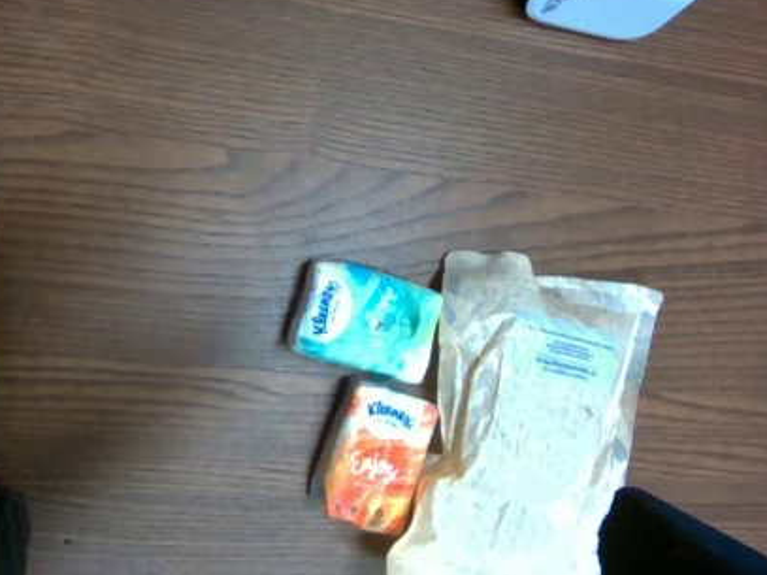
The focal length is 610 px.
Forward gap along the approach axis between gripper tips and the teal pack at [370, 313] (millimetres)? Roughly is fine.
=> Measured along the approach axis, the fingertips are short of the teal pack at [370, 313] by 220 millimetres.
Forward gap along the approach axis between gripper tips and the orange pack at [370, 466] (millimetres)? Roughly is fine.
=> Measured along the approach axis, the fingertips are short of the orange pack at [370, 466] by 187 millimetres.
Tell me if the orange pack at [370, 466] is further right than the fingers.
=> yes
how much left or right till im lined up with the teal pack at [370, 313]
Use millimetres. Roughly is fine.
=> The lateral offset of the teal pack at [370, 313] from the gripper fingertips is 33 millimetres right.
